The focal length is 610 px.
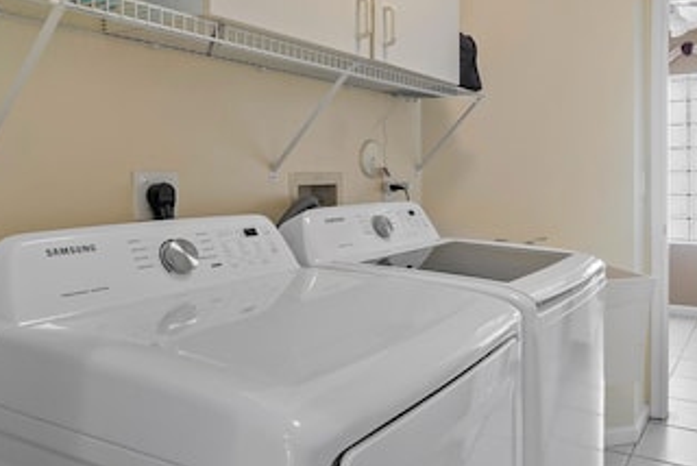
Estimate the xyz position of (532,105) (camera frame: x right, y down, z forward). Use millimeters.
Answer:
(850, -586, 2646)

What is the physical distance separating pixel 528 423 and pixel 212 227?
2.49 feet

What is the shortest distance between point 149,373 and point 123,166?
75 cm

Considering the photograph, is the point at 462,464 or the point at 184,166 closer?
the point at 462,464

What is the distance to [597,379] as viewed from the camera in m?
1.55

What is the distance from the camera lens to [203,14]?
1157 mm

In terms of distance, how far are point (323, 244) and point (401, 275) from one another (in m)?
0.35

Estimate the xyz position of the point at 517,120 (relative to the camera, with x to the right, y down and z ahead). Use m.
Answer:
(0.78, -0.51, 2.65)

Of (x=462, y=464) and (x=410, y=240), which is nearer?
(x=462, y=464)

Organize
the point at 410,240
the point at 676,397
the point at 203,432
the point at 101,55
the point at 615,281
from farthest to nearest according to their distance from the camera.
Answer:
1. the point at 676,397
2. the point at 615,281
3. the point at 410,240
4. the point at 101,55
5. the point at 203,432

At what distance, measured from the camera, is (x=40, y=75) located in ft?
4.09

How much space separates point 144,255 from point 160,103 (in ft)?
1.44

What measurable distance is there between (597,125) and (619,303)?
82cm

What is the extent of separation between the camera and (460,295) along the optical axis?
111 cm

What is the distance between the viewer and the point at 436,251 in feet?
6.16

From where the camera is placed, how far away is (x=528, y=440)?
1182 millimetres

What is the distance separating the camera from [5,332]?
3.18 ft

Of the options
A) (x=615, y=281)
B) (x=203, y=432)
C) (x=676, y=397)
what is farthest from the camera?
(x=676, y=397)

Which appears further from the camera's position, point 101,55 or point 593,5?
point 593,5

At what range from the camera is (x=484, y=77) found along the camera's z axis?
8.64 ft

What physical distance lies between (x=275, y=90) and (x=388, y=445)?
122cm

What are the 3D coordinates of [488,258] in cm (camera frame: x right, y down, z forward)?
(42, 7, 175)

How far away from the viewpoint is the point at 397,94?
2255 mm
